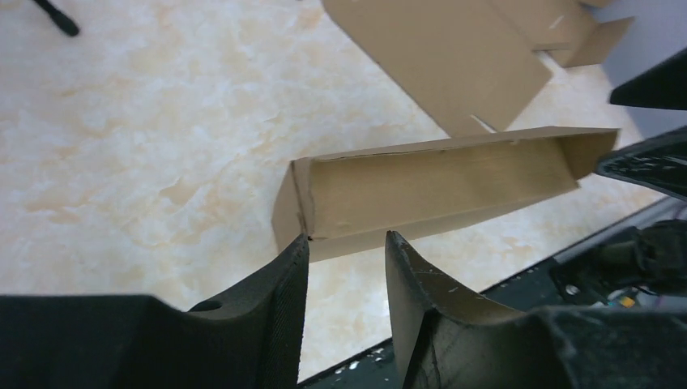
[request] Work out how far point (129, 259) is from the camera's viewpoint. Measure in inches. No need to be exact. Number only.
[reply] 14
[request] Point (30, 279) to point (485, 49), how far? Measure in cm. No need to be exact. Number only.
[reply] 68
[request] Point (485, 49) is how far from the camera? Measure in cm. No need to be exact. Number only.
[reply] 59
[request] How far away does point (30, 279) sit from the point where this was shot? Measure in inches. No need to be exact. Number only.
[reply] 13
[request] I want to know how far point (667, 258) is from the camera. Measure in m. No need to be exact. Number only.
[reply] 0.41
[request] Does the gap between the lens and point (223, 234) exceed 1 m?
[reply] Nope.
